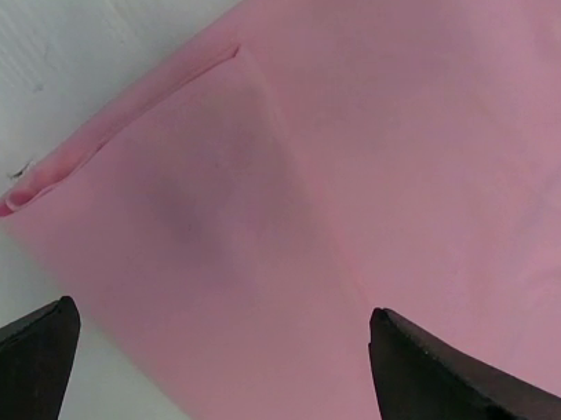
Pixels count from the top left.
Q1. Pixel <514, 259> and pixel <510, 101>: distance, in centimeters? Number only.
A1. 11.2

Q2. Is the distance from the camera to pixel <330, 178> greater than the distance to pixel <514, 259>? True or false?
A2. false

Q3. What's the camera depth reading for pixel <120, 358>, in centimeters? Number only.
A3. 29.7

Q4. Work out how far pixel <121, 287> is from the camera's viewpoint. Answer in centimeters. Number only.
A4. 28.2

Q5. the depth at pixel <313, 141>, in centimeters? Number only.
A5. 29.5

